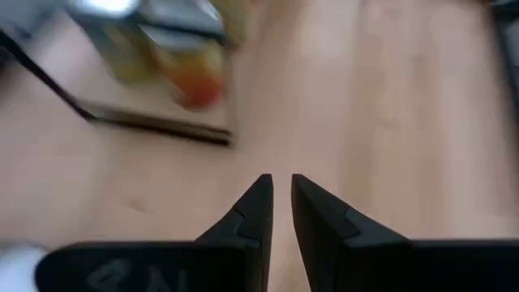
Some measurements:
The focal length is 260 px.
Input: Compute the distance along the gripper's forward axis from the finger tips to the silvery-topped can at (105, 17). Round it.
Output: About 0.16 metres
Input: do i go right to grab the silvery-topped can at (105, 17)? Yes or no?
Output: No
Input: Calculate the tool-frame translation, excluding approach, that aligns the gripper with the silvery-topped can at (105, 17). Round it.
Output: 0.15 metres left and 0.08 metres up
